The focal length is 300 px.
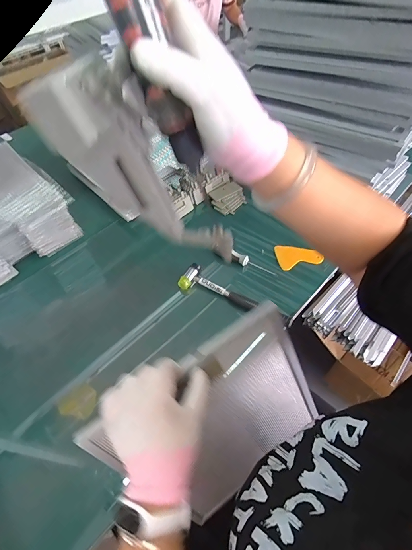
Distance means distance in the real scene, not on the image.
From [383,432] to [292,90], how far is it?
0.58 meters

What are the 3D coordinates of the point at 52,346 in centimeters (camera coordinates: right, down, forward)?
(-51.9, 24.0, 101.3)

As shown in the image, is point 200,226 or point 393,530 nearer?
point 393,530

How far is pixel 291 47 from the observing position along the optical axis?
1.748 ft

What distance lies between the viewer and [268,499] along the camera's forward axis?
28.6 centimetres

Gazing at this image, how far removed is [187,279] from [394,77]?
495mm

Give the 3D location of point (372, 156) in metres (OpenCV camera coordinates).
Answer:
(0.312, -0.222, 0.562)

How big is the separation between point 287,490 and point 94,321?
2.950 ft

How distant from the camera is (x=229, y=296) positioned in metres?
0.62

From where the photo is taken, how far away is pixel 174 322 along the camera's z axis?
0.76 meters

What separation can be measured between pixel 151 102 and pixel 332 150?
19.26 inches

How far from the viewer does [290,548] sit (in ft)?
0.76

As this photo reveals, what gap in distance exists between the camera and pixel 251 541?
25.2cm

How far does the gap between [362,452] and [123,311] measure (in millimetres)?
912

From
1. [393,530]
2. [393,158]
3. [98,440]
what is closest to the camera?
[393,530]

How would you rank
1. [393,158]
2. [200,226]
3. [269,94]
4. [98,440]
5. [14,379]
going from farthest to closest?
[14,379] > [200,226] > [269,94] > [393,158] > [98,440]

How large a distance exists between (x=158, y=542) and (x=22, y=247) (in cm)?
63.5

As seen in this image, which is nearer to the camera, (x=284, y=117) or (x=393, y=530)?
(x=393, y=530)

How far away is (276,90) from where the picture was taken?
0.59m

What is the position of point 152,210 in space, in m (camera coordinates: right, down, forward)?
(-0.059, -0.071, 0.331)

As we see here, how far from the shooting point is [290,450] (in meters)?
0.31

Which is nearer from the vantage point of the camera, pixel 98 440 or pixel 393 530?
pixel 393 530

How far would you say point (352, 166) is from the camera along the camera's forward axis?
1.975 feet
